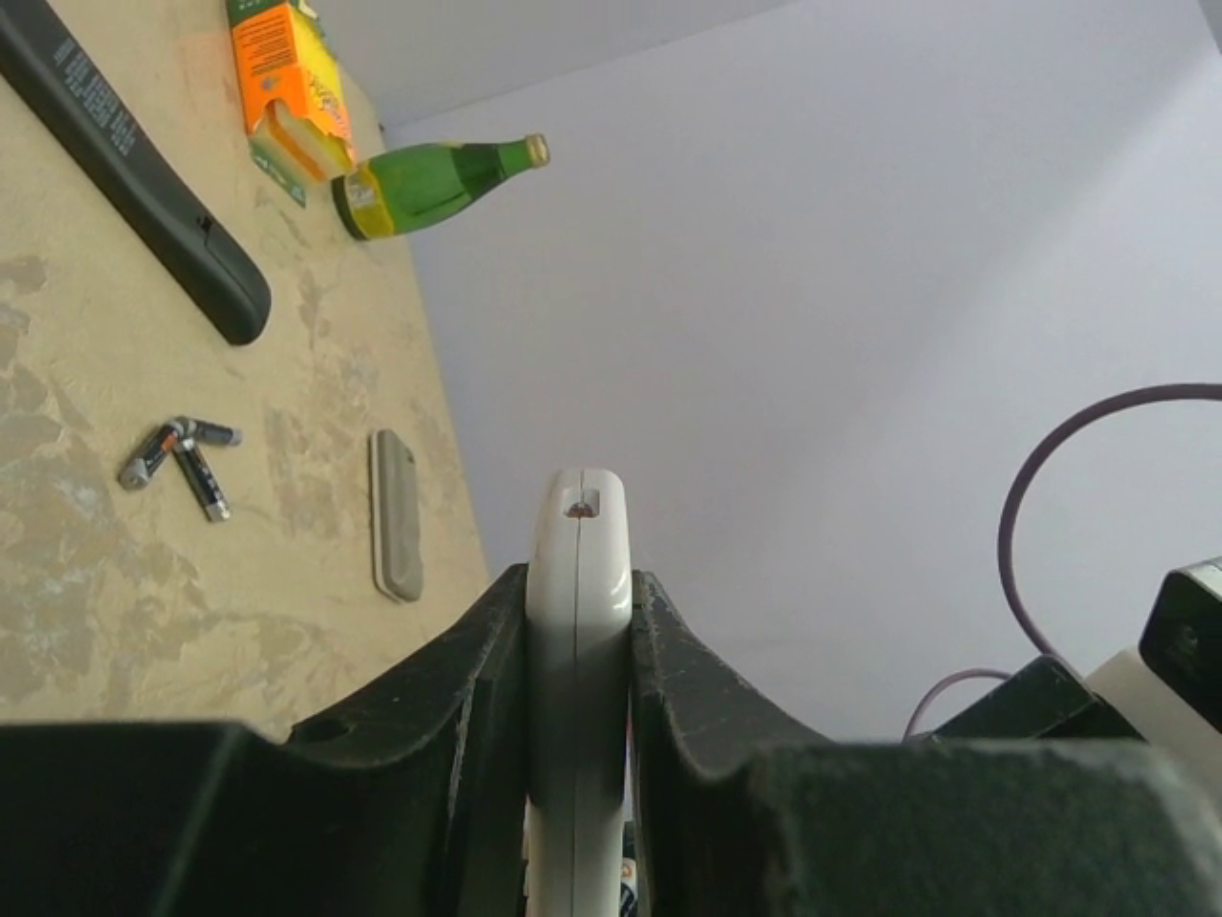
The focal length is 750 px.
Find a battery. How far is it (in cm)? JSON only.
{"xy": [193, 463], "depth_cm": 34.5}
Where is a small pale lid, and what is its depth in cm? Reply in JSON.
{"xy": [537, 144], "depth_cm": 63.7}
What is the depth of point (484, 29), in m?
0.769
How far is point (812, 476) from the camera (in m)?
0.818
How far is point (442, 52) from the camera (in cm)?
78.5
